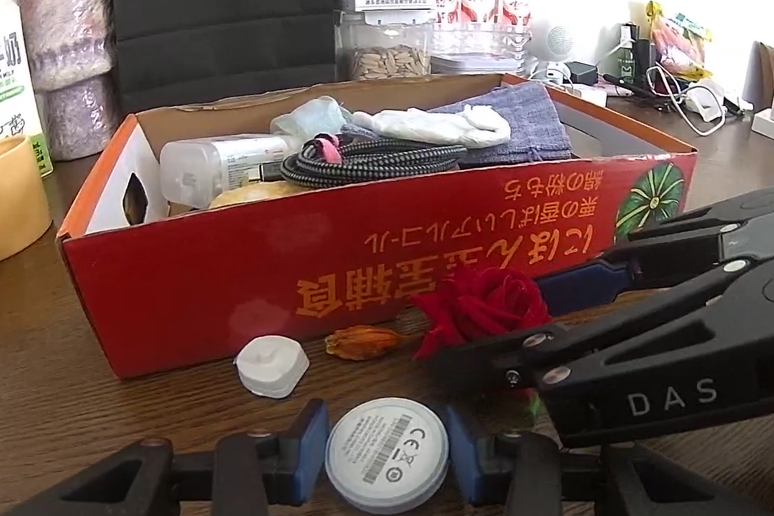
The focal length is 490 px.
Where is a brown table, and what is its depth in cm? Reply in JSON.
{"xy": [32, 412], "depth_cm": 17.2}
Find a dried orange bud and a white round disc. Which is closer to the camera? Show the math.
Dried orange bud: at (366, 344), depth ≈ 20.0 cm
White round disc: at (386, 458), depth ≈ 14.0 cm
Depths: 14.0 < 20.0
Answer: white round disc
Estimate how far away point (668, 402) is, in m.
0.093
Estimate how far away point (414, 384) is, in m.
0.193
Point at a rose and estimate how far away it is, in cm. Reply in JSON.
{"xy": [484, 304], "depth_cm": 17.4}
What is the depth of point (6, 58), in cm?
35.1
